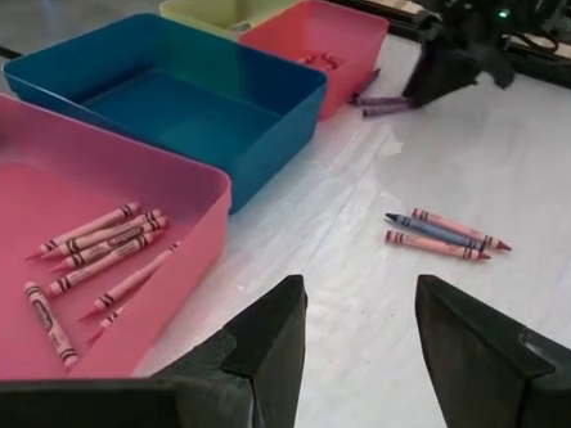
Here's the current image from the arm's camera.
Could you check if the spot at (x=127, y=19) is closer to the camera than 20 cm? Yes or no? No
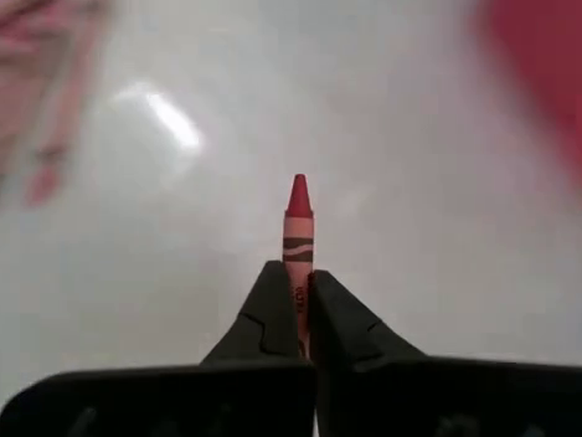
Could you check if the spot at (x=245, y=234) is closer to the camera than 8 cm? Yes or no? No
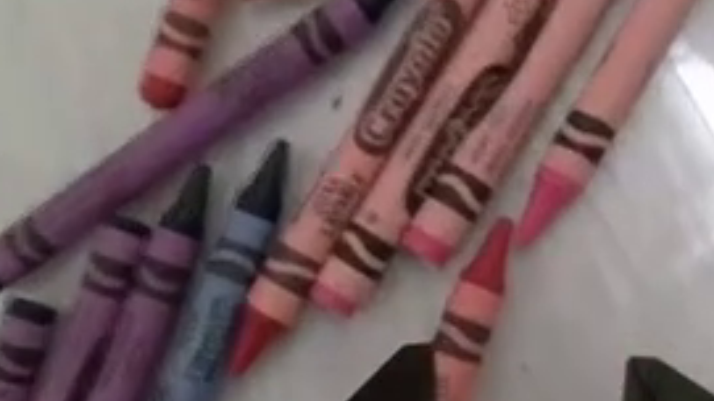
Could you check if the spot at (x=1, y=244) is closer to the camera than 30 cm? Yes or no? Yes
